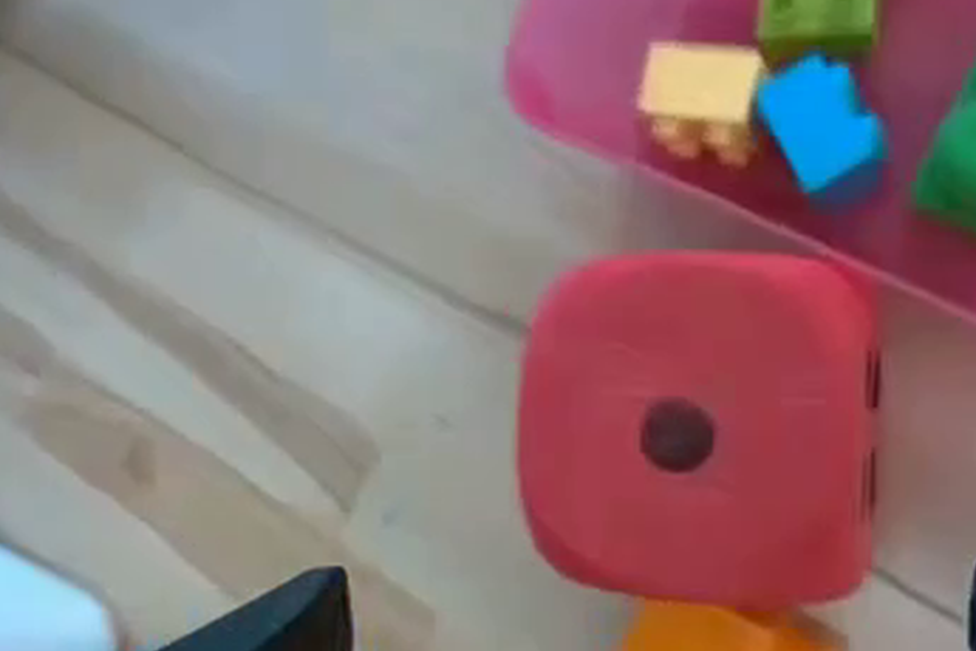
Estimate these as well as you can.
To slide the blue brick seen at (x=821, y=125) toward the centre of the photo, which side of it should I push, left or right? right
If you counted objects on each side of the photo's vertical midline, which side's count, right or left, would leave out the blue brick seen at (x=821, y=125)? left
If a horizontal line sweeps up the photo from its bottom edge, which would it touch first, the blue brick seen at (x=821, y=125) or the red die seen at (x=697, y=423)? the red die
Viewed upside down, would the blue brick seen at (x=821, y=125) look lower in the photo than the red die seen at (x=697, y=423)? yes
